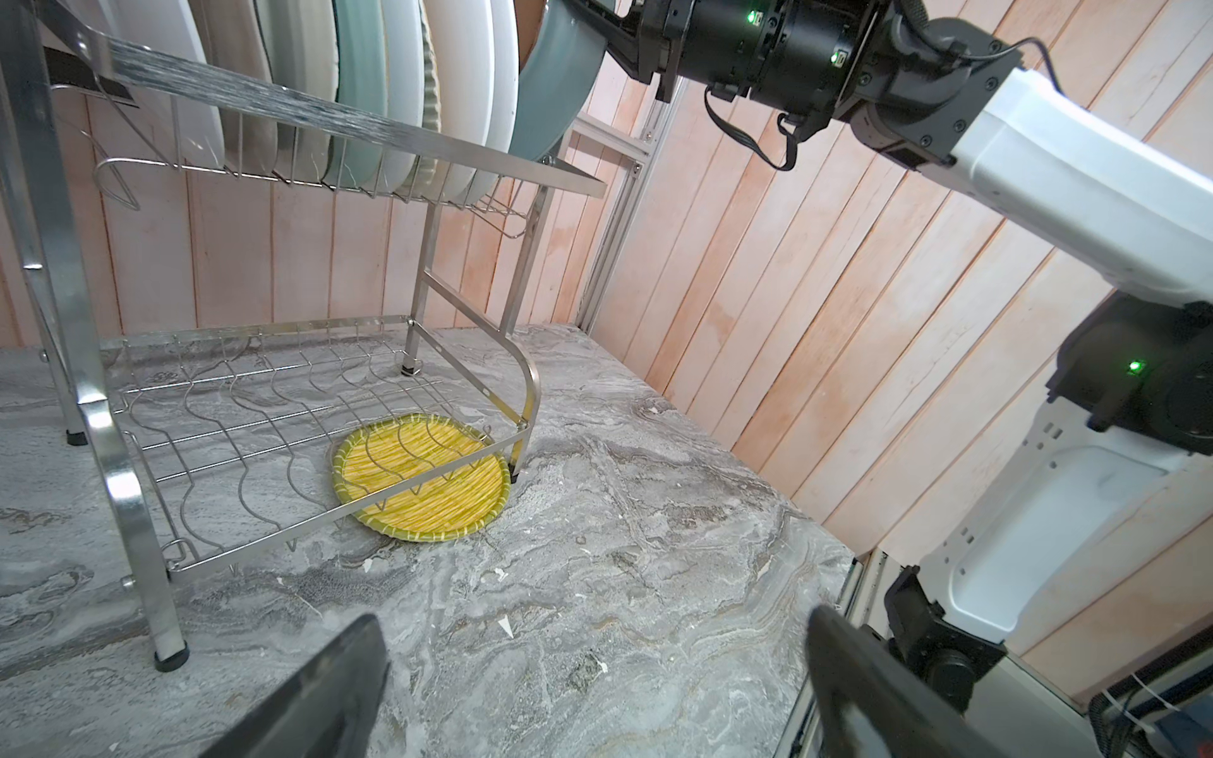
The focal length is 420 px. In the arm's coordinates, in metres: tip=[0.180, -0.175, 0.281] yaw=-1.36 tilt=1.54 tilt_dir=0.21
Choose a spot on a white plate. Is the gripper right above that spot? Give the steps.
White plate: at (474, 98)
Going straight down, the gripper lands: below the image
Error right in the image ≈ -0.104 m
Error up in the image ≈ 0.253 m
Image right, in the arm's axes = (cos(yaw), sin(yaw)) = (cos(-1.36), sin(-1.36)) = (0.209, -0.978)
Image up, in the arm's axes = (-sin(yaw), cos(yaw)) = (0.978, 0.209)
Move = error right × image right + error up × image up = -0.104 × (0.209, -0.978) + 0.253 × (0.978, 0.209) = (0.226, 0.155) m
Target = tip + move = (0.180, -0.175) + (0.226, 0.155) = (0.406, -0.020) m
Length of the move = √(0.226² + 0.155²) = 0.274 m
Lined up (within 0.02 m)? 0.274 ≥ 0.02, so no
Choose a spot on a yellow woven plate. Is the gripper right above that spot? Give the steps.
Yellow woven plate: at (461, 501)
Going straight down, the gripper lands: below the image
Error right in the image ≈ -0.057 m
Error up in the image ≈ 0.289 m
Image right, in the arm's axes = (cos(yaw), sin(yaw)) = (cos(-1.36), sin(-1.36)) = (0.209, -0.978)
Image up, in the arm's axes = (-sin(yaw), cos(yaw)) = (0.978, 0.209)
Move = error right × image right + error up × image up = -0.057 × (0.209, -0.978) + 0.289 × (0.978, 0.209) = (0.271, 0.116) m
Target = tip + move = (0.180, -0.175) + (0.271, 0.116) = (0.451, -0.059) m
Length of the move = √(0.271² + 0.116²) = 0.295 m
Lined up (within 0.02 m)? 0.295 ≥ 0.02, so no
